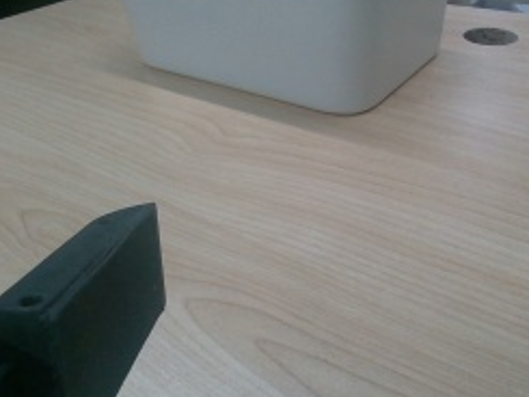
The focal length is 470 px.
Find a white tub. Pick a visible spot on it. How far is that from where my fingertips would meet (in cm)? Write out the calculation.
Where the fingertips would meet: at (353, 221), depth ~ 11.2 cm
White tub: at (296, 18), depth ~ 29.6 cm
Ahead = object depth - fingertip depth = 29.6 - 11.2 = 18.4 cm
Right of the fingertips ~ -2.1 cm
Down from the fingertips ~ -11.7 cm
Straight-line distance = sqrt(ahead**2 + right**2 + down**2) = sqrt(18.4**2 + (-2.1)**2 + (-11.7)**2) = 21.9 cm
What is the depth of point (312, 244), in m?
0.225
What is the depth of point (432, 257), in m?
0.214
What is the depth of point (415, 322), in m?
0.187
